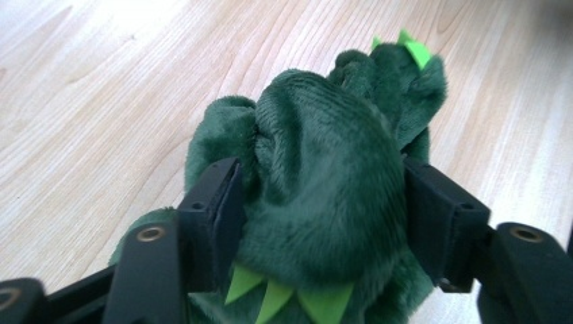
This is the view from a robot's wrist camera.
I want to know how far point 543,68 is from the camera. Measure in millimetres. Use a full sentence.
Point 543,68 has a depth from the camera of 231 mm.
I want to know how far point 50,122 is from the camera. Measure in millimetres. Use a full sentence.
Point 50,122 has a depth from the camera of 207 mm.
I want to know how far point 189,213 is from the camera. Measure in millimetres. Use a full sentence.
Point 189,213 has a depth from the camera of 70 mm.
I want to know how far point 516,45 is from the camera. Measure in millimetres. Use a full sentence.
Point 516,45 has a depth from the camera of 238 mm.
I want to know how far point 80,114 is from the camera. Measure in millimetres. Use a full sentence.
Point 80,114 has a depth from the camera of 209 mm.
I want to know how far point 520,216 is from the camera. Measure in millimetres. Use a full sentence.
Point 520,216 has a depth from the camera of 194 mm.
